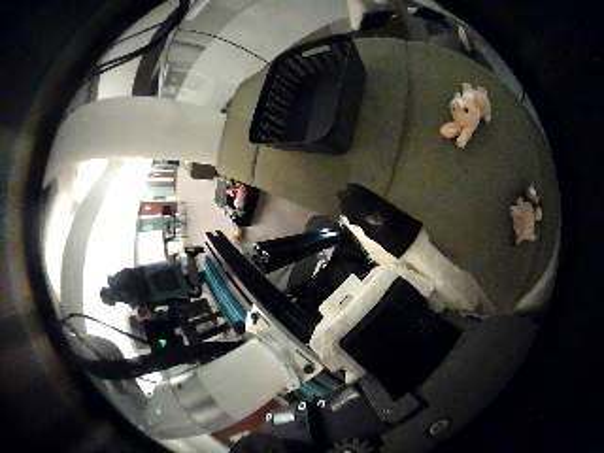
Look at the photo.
Kindly provide the distance between the black slatted container seen at x=306, y=95 and point x=208, y=227.
=> 120.6 inches.
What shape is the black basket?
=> The black basket is roughly rectangular.
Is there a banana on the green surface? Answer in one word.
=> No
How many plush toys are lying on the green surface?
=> There are two plush toys on the green surface.
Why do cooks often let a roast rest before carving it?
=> Resting helps the meat hold on to its juices when it is cut.
Along the viewing direction, how far away is point x=423, y=167?
=> 9.8 inches.
Estimate the distance between the camera and the black slatted container seen at x=306, y=95.
=> 16.3 inches.
